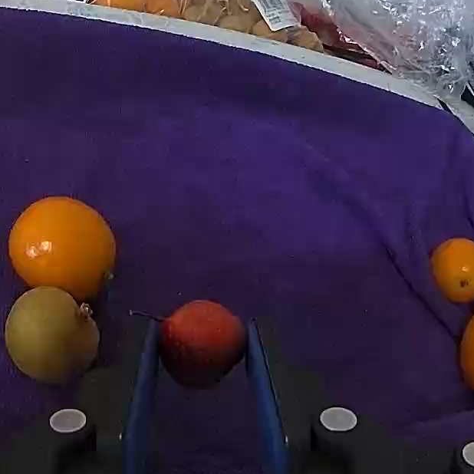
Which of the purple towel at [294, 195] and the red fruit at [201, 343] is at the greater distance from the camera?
My answer is the purple towel.
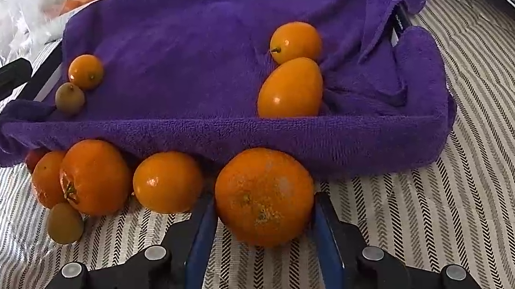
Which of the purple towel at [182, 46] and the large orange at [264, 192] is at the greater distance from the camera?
My answer is the purple towel.
